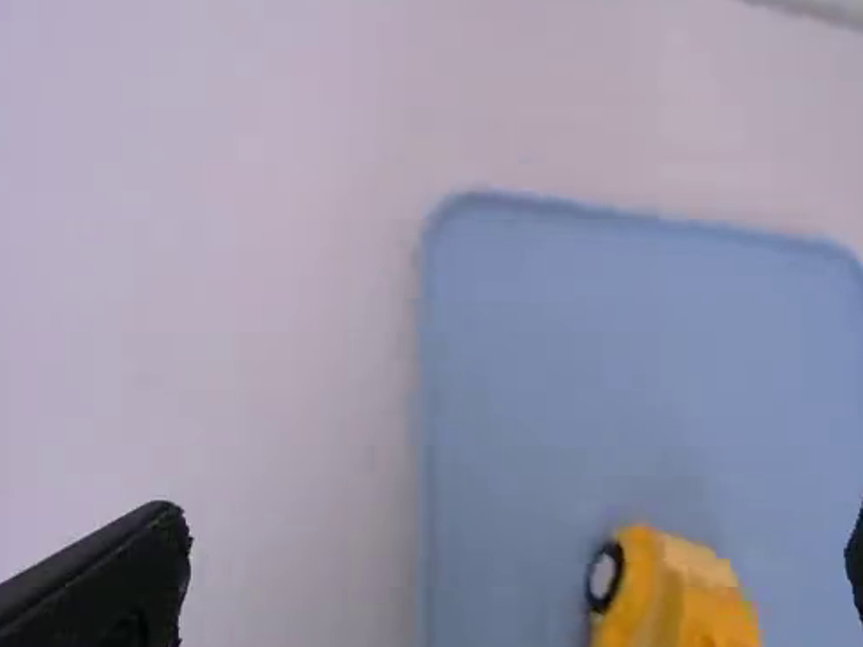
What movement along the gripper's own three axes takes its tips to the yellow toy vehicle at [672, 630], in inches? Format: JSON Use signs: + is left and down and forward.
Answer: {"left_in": -2.1, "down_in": 5.7, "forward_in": 3.8}
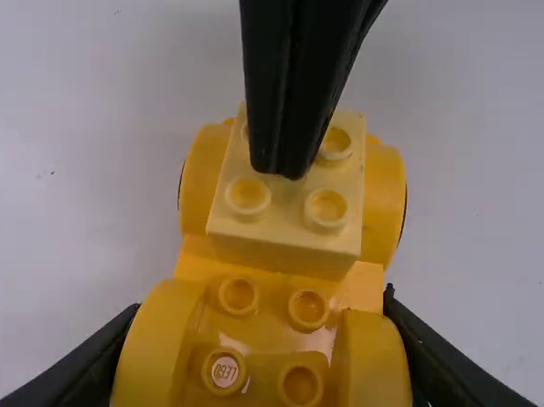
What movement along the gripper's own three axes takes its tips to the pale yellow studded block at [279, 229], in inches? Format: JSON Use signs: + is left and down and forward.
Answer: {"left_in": -0.1, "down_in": -1.3, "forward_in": -0.3}
